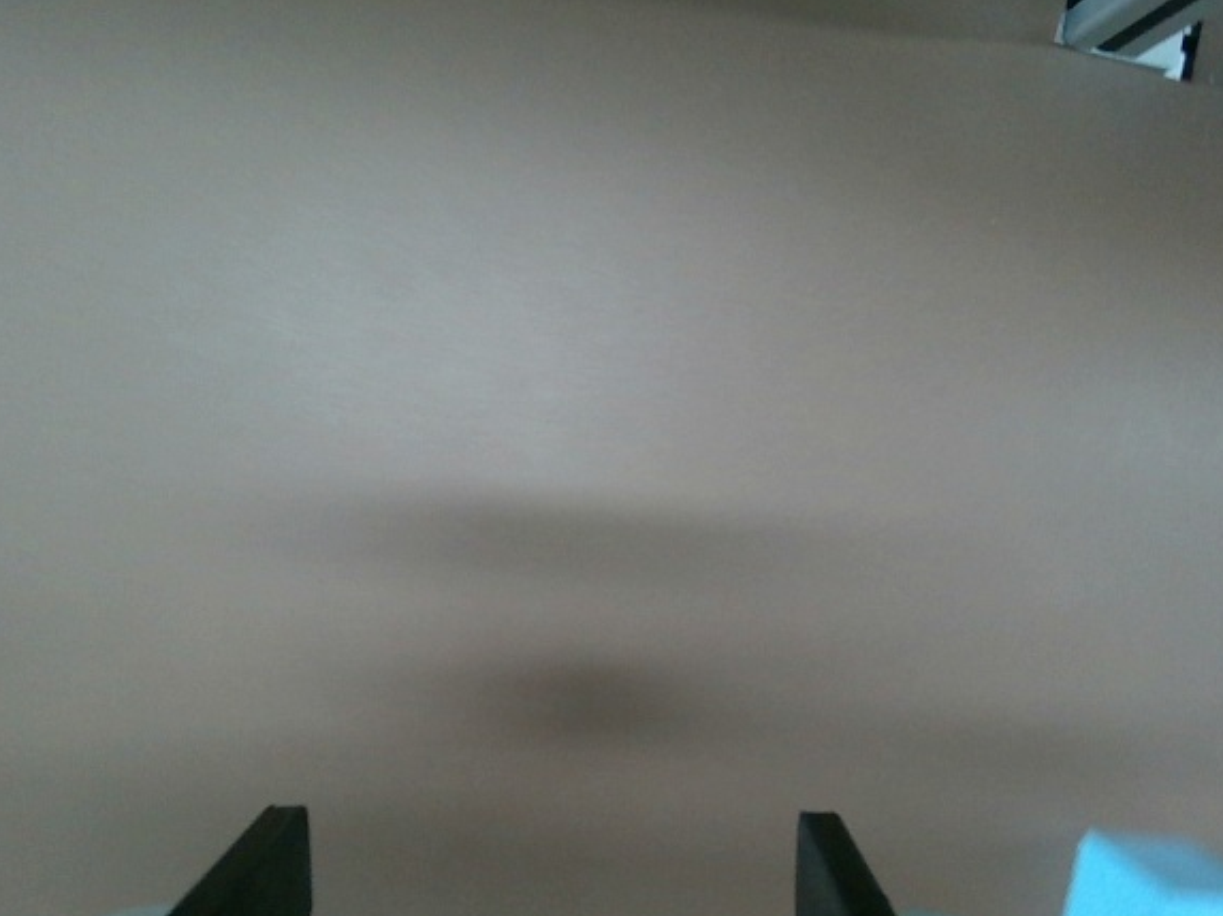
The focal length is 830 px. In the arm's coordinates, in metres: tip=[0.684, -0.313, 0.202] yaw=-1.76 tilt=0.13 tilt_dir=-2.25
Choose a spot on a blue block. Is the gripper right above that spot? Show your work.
Blue block: at (1164, 908)
Going straight down, the gripper lands at: (531, 581)
Error right in the picture ≈ 0.279 m
Error up in the picture ≈ -0.152 m
Picture right, in the arm's axes = (cos(yaw), sin(yaw)) = (cos(-1.76), sin(-1.76)) = (-0.188, -0.982)
Picture up, in the arm's axes = (-sin(yaw), cos(yaw)) = (0.982, -0.188)
Move = error right × picture right + error up × picture up = 0.279 × (-0.188, -0.982) + (-0.152) × (0.982, -0.188) = (-0.202, -0.245) m
Target = tip + move = (0.684, -0.313) + (-0.202, -0.245) = (0.482, -0.558) m
Length of the move = √((-0.202)² + (-0.245)²) = 0.318 m
Lined up (within 0.02 m)? 0.318 ≥ 0.02, so no
